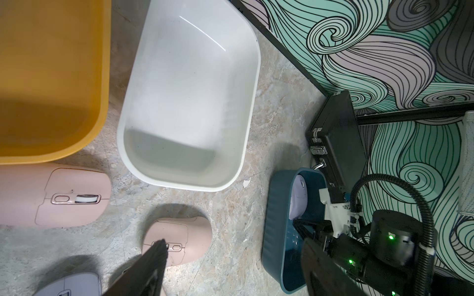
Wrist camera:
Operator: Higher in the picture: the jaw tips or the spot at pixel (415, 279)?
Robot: the jaw tips
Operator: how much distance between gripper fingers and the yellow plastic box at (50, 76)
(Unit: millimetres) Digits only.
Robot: 240
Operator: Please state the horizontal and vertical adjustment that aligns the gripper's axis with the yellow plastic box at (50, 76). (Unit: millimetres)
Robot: left by 190, then up by 76
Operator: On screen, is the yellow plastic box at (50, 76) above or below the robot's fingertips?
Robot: above
